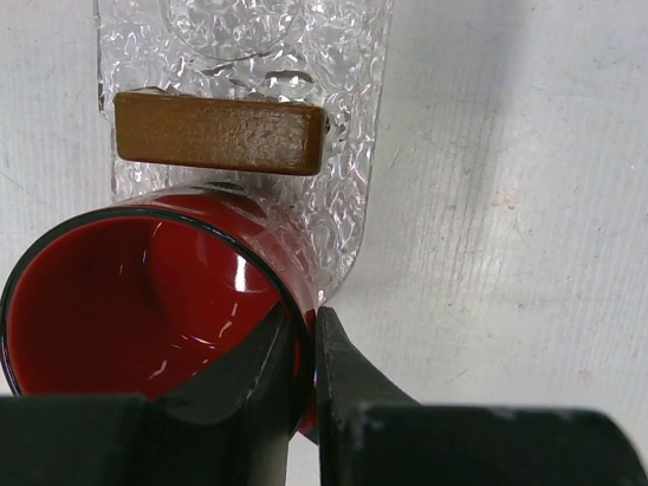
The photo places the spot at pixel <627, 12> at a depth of 19.0 centimetres.
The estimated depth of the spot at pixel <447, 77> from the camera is 19.9 centimetres.
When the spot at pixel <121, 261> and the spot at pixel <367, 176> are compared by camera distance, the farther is the spot at pixel <367, 176>.
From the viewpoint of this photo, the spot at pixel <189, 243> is 18.7 centimetres away.
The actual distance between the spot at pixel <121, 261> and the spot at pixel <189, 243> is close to 2.7 centimetres.
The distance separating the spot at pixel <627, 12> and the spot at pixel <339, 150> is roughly 12.7 centimetres.
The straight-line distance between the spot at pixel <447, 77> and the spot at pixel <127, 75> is 13.6 centimetres.
